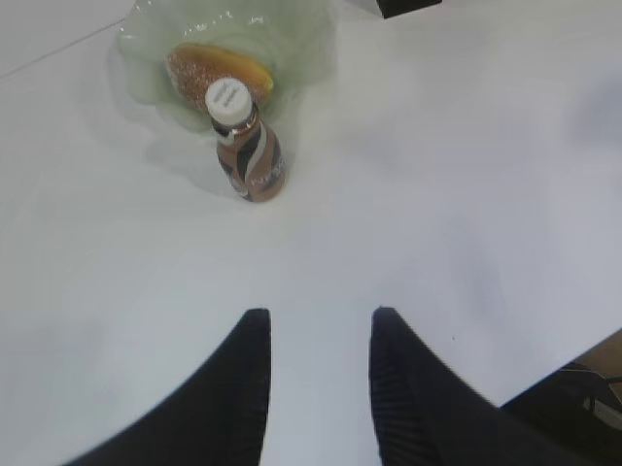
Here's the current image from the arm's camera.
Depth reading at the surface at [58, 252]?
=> I'd say 49.0 centimetres.
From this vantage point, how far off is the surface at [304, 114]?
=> Roughly 52.7 centimetres from the viewpoint.
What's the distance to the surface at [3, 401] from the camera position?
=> Looks like 44.9 centimetres.
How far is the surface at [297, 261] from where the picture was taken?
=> Depth: 47.7 centimetres.
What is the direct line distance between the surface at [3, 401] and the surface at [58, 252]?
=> roughly 14.5 centimetres
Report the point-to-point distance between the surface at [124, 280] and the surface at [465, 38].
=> Roughly 45.3 centimetres in a straight line.
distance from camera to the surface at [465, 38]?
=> Roughly 54.7 centimetres.
